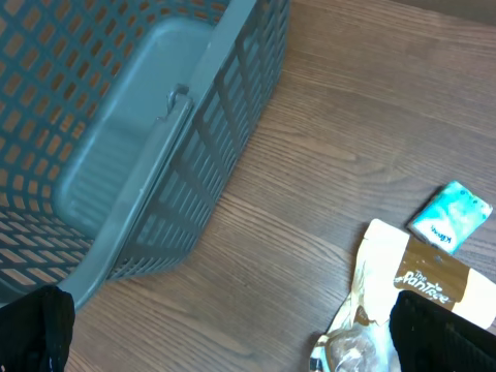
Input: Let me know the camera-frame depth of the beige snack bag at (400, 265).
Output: Depth: 358 mm.
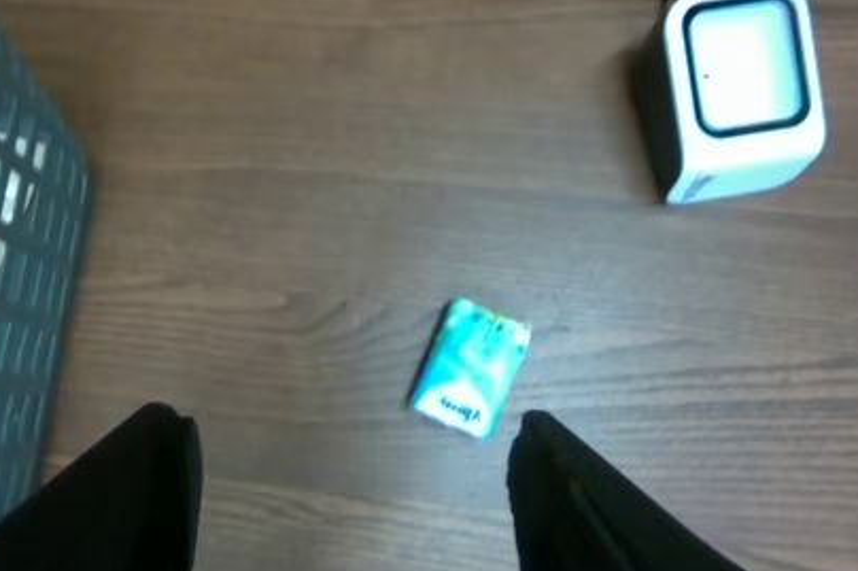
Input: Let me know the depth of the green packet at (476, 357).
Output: Depth: 421 mm.
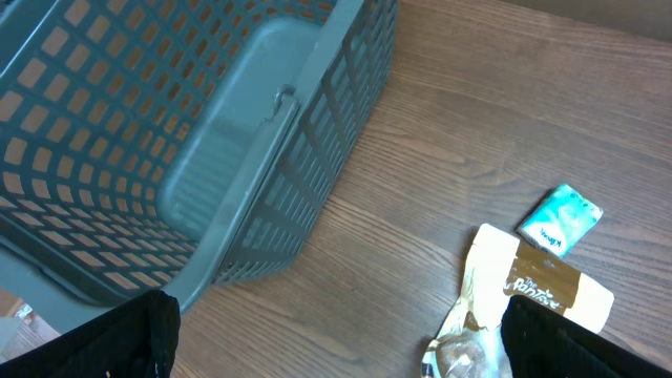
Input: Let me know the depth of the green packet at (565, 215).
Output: Depth: 378 mm.
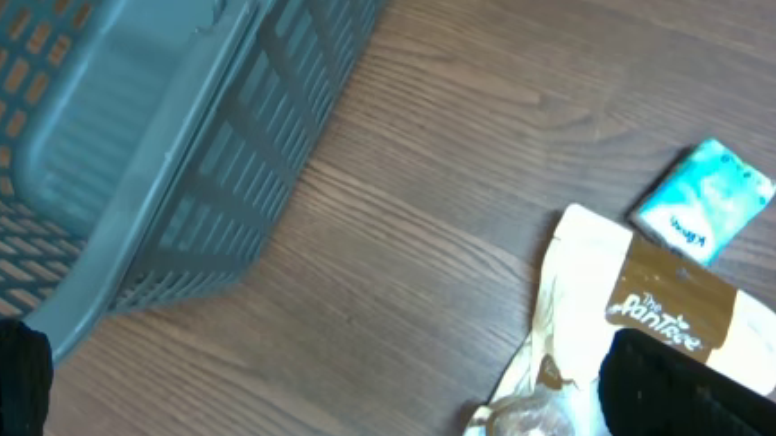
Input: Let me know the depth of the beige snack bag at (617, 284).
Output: Depth: 358 mm.
